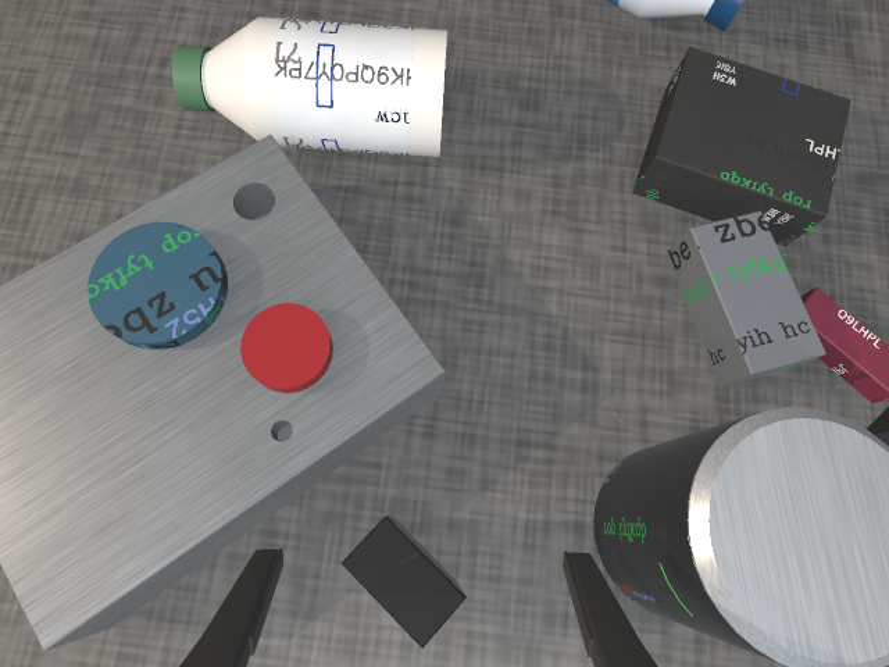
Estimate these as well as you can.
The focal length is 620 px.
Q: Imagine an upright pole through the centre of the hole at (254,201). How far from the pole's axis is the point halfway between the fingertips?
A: 159 millimetres
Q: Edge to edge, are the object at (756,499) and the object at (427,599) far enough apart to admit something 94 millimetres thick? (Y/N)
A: N
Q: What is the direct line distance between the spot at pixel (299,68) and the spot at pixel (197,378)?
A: 144 millimetres
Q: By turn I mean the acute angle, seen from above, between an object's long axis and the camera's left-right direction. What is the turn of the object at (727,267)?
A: 75°
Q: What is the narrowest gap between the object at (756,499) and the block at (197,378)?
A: 84 millimetres
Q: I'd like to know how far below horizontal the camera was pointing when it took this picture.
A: 73°
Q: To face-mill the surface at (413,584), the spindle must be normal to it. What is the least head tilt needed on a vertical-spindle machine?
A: 0°
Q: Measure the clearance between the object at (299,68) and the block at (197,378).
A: 12 millimetres
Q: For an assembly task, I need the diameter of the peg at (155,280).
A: 51 millimetres
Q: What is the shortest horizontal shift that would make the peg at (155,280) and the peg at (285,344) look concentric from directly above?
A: 59 millimetres
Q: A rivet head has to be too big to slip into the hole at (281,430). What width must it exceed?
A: 8 millimetres
